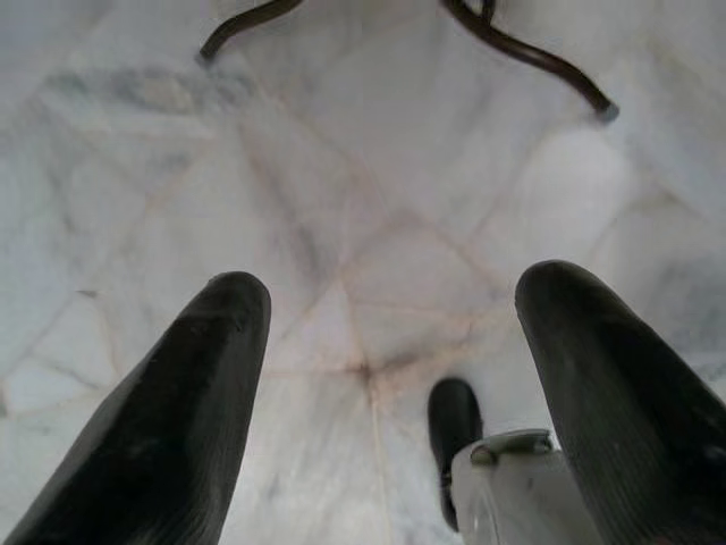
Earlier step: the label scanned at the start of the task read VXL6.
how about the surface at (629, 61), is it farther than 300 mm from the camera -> Yes.
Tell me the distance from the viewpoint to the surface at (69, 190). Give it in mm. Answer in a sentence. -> From the lens, the surface at (69, 190) is about 782 mm away.
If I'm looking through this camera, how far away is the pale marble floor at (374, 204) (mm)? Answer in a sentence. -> Seen from the camera, the pale marble floor at (374, 204) lies at a depth of 697 mm.
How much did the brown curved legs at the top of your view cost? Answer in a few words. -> Can't tell from the photo.
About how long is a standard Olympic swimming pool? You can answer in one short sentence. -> A standard Olympic swimming pool is 50 metres long.
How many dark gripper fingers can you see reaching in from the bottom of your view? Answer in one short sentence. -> I can see two dark gripper fingers.
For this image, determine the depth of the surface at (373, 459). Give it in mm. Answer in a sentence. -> Seen from the camera, the surface at (373, 459) lies at a depth of 645 mm.
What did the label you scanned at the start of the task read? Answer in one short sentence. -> The label read VXL6.
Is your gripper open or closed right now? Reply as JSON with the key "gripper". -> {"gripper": "open"}
